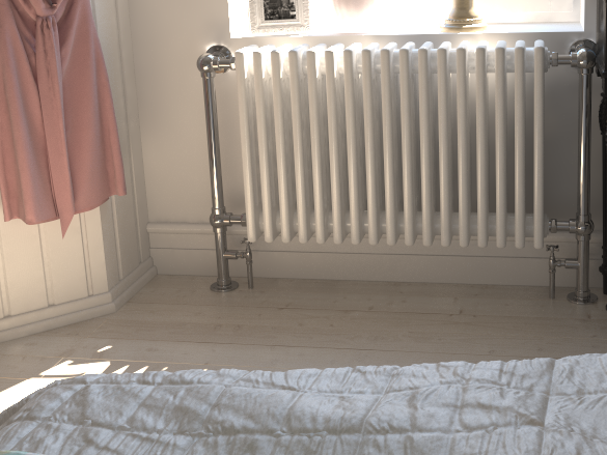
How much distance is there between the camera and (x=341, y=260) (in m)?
2.61

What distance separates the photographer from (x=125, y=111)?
257 cm

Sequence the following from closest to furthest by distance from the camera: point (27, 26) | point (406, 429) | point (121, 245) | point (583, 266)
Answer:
point (406, 429) → point (27, 26) → point (583, 266) → point (121, 245)

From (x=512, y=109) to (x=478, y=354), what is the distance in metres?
0.67

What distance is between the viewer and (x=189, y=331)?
2.37 meters

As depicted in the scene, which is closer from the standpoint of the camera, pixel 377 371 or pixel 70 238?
pixel 377 371

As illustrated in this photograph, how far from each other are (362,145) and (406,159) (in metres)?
0.16

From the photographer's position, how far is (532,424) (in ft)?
2.55

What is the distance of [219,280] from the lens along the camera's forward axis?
2617 millimetres

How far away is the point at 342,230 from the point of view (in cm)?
244

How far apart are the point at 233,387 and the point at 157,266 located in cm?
185

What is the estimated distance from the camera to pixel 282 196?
7.99ft

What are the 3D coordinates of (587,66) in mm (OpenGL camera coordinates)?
(697, 392, -2178)

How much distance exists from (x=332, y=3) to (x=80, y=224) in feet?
2.91

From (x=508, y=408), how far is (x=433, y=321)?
5.01 feet

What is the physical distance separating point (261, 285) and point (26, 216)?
2.27 feet

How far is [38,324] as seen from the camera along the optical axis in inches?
95.1

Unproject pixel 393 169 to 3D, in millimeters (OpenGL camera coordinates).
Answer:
(232, 149, -2341)

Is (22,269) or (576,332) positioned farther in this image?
(22,269)

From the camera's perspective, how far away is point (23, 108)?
2204mm

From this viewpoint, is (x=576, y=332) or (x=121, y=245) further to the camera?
(x=121, y=245)

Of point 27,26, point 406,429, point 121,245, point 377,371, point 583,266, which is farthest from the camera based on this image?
point 121,245

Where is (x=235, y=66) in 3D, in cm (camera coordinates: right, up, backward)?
(-18, 42, -241)
